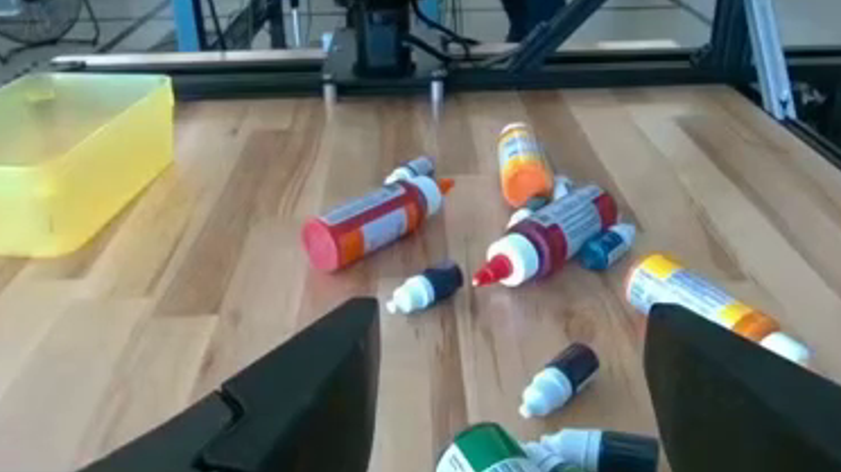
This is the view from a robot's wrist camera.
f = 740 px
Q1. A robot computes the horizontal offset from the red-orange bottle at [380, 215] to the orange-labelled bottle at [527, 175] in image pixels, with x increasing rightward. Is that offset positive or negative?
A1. Positive

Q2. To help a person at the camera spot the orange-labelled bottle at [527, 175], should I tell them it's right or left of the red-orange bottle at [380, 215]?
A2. Right

